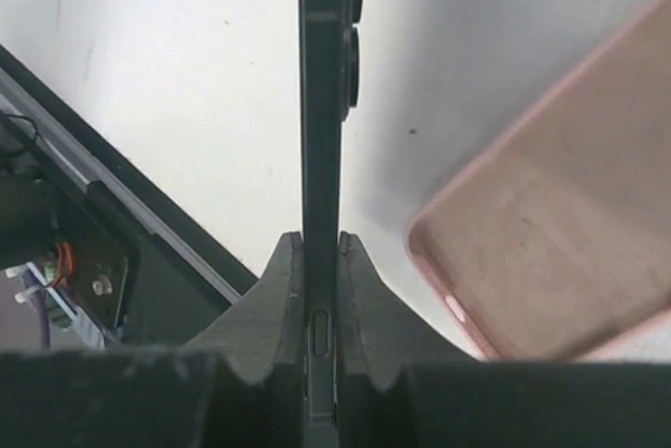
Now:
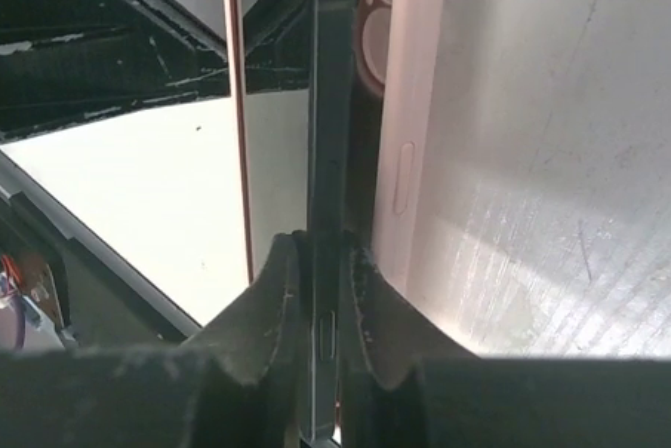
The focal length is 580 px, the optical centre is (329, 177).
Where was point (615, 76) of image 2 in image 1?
out of view
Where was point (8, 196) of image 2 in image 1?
[85, 182]
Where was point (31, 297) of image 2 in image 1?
[77, 292]
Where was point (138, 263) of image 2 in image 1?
[255, 261]
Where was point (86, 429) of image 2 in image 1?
on the gripper
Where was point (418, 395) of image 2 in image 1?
on the gripper
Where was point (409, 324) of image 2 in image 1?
on the gripper
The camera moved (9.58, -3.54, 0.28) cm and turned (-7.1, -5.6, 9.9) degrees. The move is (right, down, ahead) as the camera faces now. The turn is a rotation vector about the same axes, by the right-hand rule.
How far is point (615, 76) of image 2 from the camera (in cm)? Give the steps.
In image 1: out of view, so can't triangulate
Depth ≈ 11.4 cm
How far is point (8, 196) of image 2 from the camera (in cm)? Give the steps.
In image 1: (85, 182)
Lens distortion: small
Corrected for the turn = (85, 182) rotated by (7.1, 5.6, -9.9) degrees = (147, 147)
Parallax in x = 147 − 8 = 139 px
Pixels from centre = 147 − 329 = -182 px
Depth = (focal length × move right − pixels from centre × move ahead) / parallax = (580 × 9.58 − (-182) × 0.28) / 139 = (5556.4 − (-50.96)) / 139 = 5607.36 / 139 = 40.3 cm
